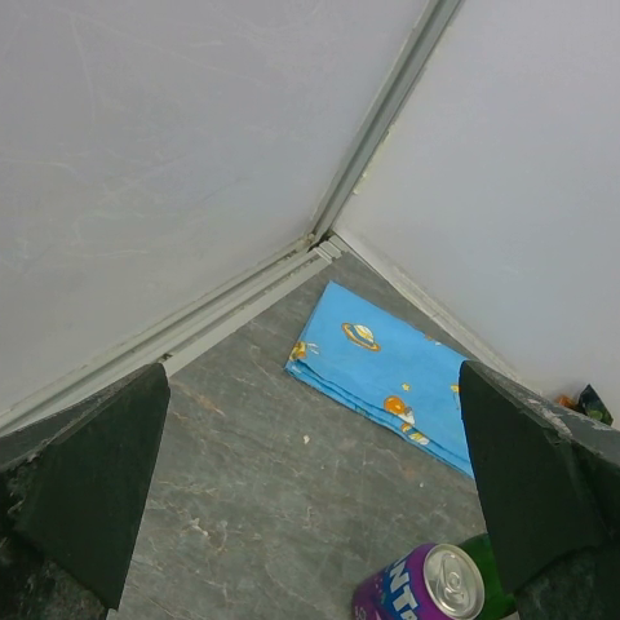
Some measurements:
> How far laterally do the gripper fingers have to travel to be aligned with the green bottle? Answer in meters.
The left/right gap between the gripper fingers and the green bottle measures 0.141 m right.
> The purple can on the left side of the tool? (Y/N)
N
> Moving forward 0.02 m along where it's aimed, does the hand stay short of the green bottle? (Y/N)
Y
